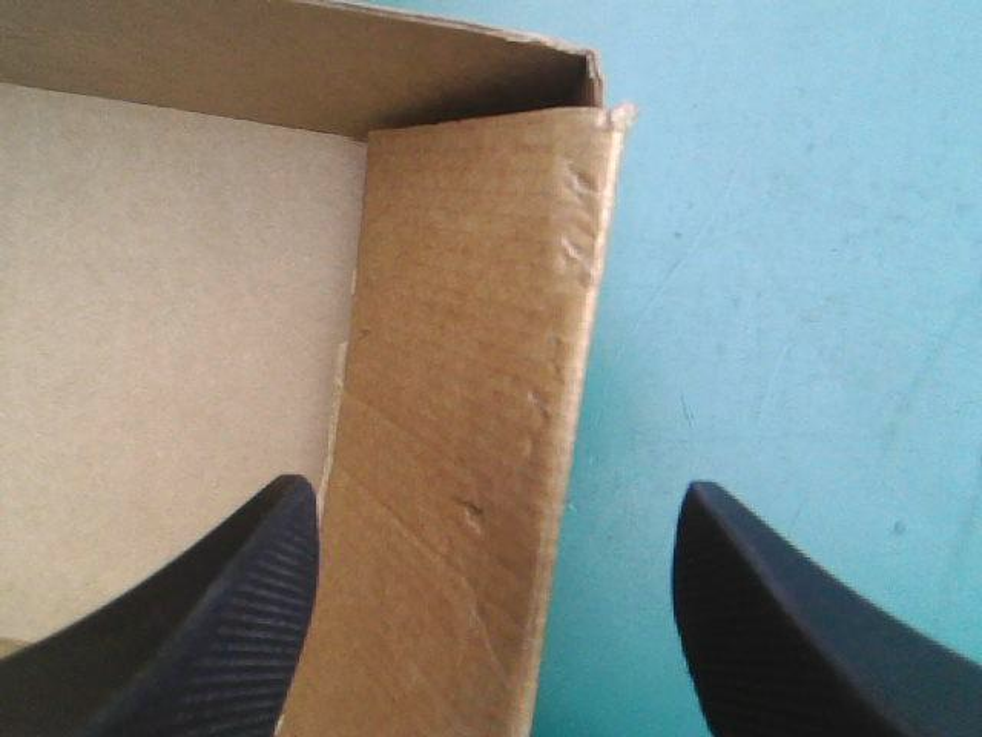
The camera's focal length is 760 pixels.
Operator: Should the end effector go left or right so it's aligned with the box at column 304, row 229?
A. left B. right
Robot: A.
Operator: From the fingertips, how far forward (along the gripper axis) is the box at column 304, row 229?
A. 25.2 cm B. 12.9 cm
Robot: B.
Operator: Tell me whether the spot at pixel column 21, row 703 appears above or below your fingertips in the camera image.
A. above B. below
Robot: B.
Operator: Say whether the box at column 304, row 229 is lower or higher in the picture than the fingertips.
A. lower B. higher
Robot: B.
